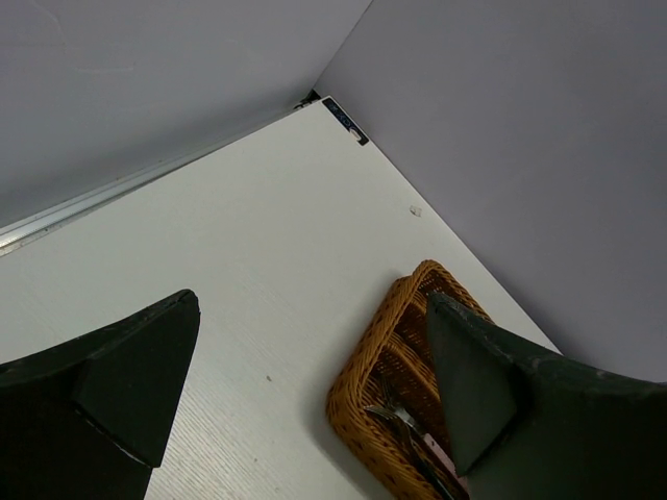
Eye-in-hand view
Query: How far does the camera sit from pixel x=203, y=179?
Result: The depth is 51.1 cm.
Query: Where along the depth axis is pixel x=297, y=168, counting from the camera?
Result: The depth is 62.0 cm.
Query: depth check: pixel x=56, y=192 beyond pixel x=226, y=216? Return a boolean.
Result: False
Query: Length of the straight line joining pixel x=310, y=461 and pixel x=297, y=168?
Result: ~40.0 cm
Query: Say which is nearer to the lens: pixel x=310, y=461 or pixel x=419, y=32.
Result: Pixel x=310, y=461 is closest.
